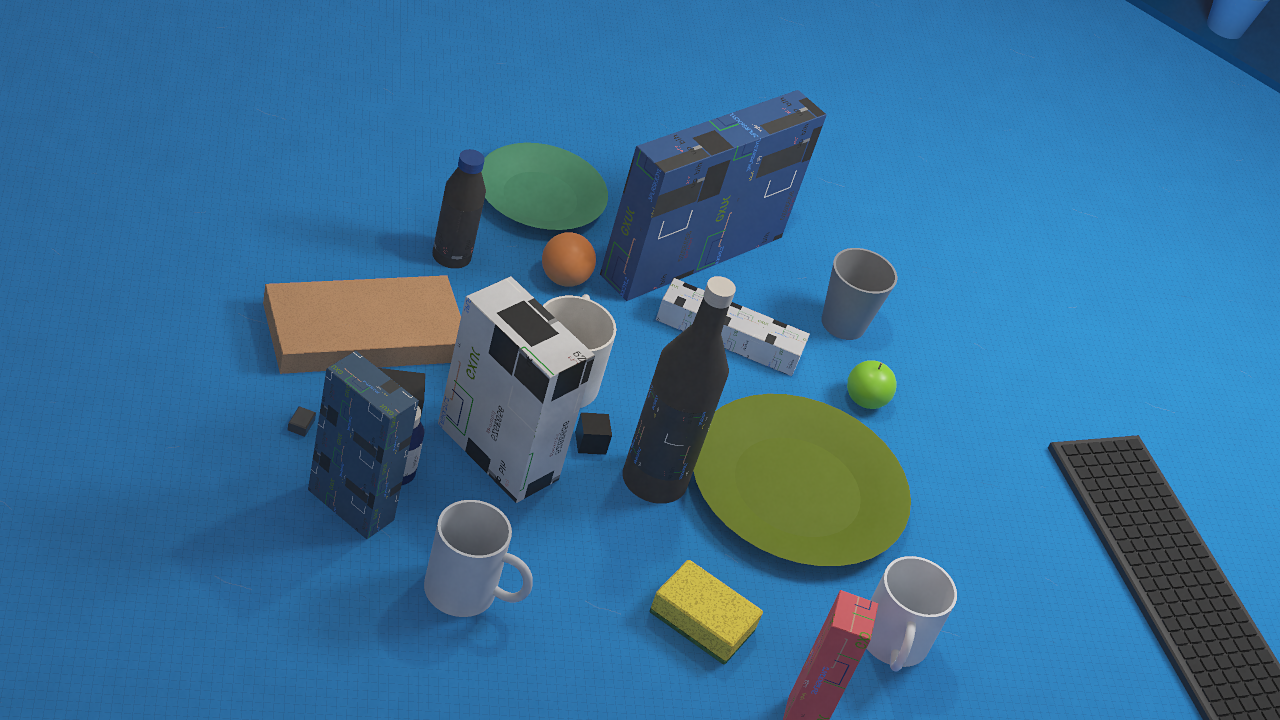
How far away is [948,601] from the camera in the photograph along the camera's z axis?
1.983 meters

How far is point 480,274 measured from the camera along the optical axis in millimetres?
2287

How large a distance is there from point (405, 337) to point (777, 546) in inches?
19.19

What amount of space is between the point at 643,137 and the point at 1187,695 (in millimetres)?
1035

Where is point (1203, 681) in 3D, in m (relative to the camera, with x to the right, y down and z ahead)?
(0.624, 0.356, 2.057)

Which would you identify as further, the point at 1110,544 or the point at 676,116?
the point at 676,116

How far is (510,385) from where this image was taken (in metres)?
1.959

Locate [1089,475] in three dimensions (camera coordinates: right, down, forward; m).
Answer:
(0.545, 0.140, 2.252)

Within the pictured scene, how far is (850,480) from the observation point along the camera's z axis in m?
2.173

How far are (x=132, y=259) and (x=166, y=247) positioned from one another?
1.78 inches

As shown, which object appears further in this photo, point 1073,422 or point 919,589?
point 1073,422

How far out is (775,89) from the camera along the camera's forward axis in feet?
8.893

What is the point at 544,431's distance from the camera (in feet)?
6.470

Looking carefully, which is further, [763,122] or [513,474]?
[763,122]

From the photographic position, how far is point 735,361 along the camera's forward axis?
7.479ft

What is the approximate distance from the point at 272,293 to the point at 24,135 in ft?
1.356

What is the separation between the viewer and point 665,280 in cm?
234.0
